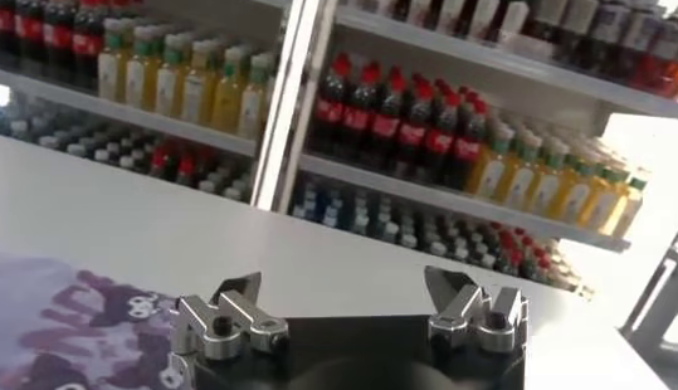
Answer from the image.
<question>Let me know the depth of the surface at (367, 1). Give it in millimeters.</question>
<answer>966</answer>
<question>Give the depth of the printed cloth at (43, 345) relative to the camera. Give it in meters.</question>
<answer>0.253</answer>
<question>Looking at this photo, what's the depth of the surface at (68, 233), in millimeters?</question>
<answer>365</answer>
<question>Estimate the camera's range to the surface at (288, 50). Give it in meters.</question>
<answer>0.850</answer>
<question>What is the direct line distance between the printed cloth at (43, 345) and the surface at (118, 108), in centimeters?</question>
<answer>89.0</answer>
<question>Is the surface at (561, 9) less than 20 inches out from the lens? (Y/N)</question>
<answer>N</answer>
